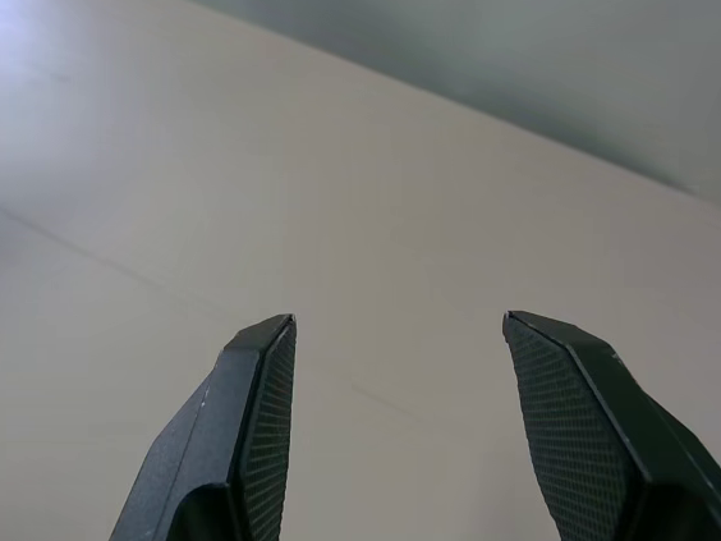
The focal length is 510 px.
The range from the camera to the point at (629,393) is 69 millimetres.
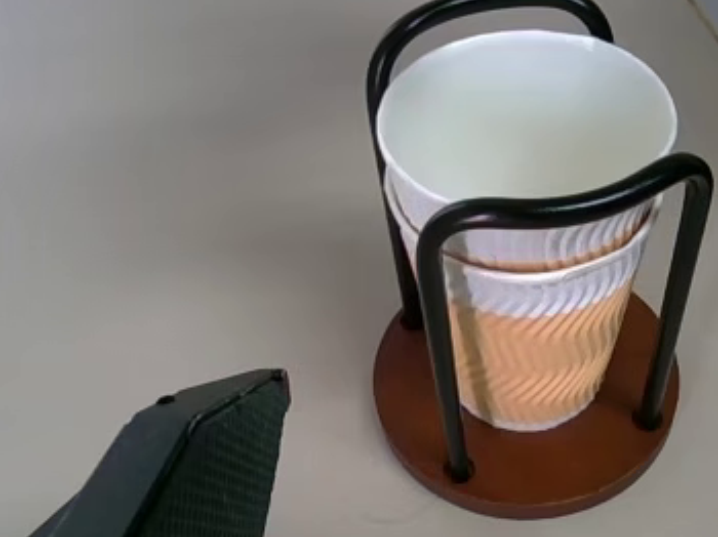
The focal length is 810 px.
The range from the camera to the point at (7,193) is 396 millimetres.
